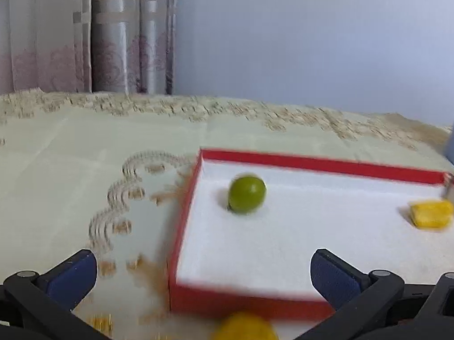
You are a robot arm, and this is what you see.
1. Teleop here, how wide is the small green round fruit at x=247, y=191 so I can set the jaws? Tell me briefly.
Looks like 0.033 meters.
